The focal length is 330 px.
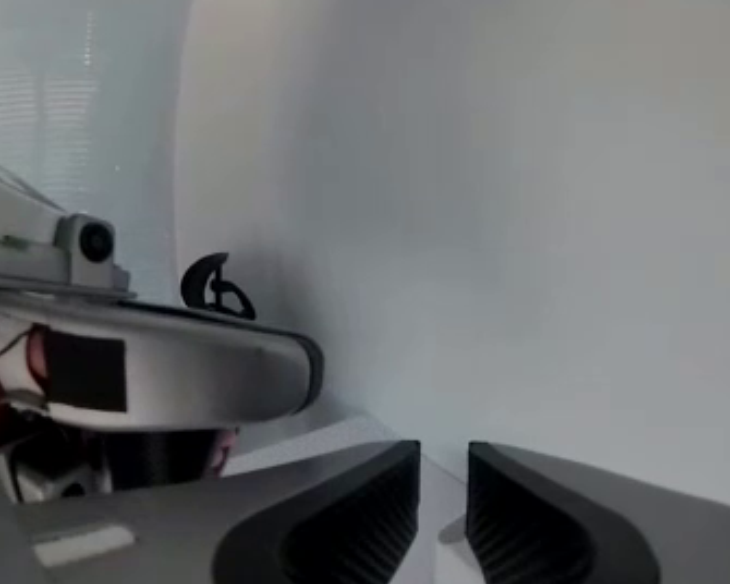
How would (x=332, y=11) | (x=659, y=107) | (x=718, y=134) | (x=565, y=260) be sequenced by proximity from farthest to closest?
(x=332, y=11)
(x=565, y=260)
(x=659, y=107)
(x=718, y=134)

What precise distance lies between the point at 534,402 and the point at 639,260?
17.6 cm

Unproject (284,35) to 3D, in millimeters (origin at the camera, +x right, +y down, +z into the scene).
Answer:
(-260, -718, 806)

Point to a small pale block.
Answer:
(454,558)

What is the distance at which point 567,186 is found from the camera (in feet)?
0.761

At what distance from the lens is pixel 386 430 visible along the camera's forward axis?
1.747 feet

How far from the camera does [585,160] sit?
21.4 cm

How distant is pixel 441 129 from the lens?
1.163 ft

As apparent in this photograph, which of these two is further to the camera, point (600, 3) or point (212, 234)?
point (212, 234)

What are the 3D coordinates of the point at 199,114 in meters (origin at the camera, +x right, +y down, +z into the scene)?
(-0.564, -0.569, 0.988)

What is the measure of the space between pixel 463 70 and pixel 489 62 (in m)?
0.039

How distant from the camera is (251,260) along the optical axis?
3.731 ft

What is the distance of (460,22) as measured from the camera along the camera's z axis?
0.297 m

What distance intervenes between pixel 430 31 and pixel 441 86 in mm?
84

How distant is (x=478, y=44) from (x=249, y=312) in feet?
2.580

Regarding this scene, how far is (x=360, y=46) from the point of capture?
1.580 ft

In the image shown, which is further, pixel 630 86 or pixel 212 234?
pixel 212 234

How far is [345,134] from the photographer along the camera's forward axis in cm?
55.2
